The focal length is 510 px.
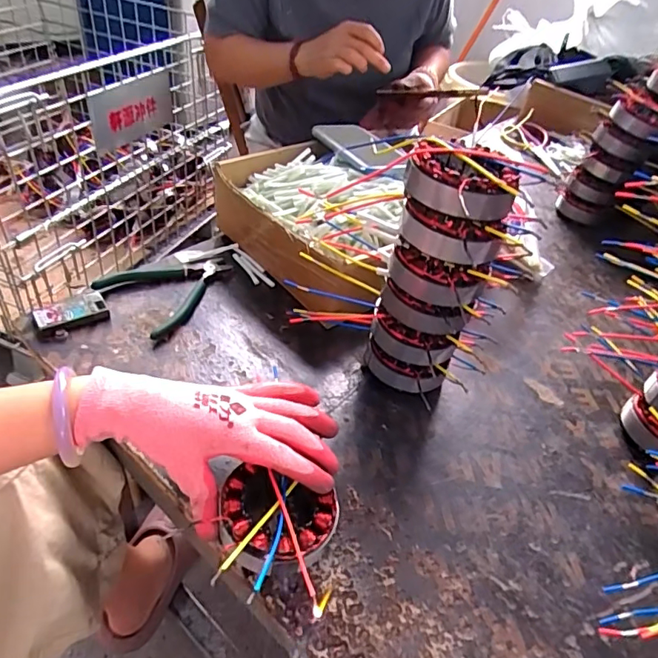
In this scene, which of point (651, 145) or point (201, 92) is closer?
point (651, 145)

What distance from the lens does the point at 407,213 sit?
1.359 ft

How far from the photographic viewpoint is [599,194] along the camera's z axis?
82.6 centimetres

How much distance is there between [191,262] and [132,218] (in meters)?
0.732

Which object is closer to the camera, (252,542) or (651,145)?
(252,542)

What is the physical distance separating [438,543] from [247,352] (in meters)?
0.257

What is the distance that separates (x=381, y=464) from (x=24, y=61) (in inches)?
70.02

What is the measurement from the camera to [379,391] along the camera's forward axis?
51.5 cm

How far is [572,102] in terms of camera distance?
44.27 inches

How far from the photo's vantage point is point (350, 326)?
53.9cm

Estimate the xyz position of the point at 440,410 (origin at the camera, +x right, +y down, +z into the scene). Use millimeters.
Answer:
(112, 81, 508)

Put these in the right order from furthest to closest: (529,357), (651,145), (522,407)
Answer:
1. (651,145)
2. (529,357)
3. (522,407)

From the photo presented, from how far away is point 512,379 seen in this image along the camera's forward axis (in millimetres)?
561

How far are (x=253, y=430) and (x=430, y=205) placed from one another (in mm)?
212

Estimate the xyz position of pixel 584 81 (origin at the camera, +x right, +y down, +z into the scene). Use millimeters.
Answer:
(548, -530, 1090)

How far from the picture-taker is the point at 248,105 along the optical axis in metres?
1.192

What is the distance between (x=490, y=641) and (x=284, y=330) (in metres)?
0.337

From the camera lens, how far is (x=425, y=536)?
0.409 m

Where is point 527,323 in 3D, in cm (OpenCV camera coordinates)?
(25.0, -0.7, 64.0)

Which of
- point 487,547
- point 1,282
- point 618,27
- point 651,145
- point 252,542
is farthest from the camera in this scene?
point 618,27

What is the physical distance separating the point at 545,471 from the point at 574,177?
558 millimetres

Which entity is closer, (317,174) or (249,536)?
(249,536)

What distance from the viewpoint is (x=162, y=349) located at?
20.16 inches
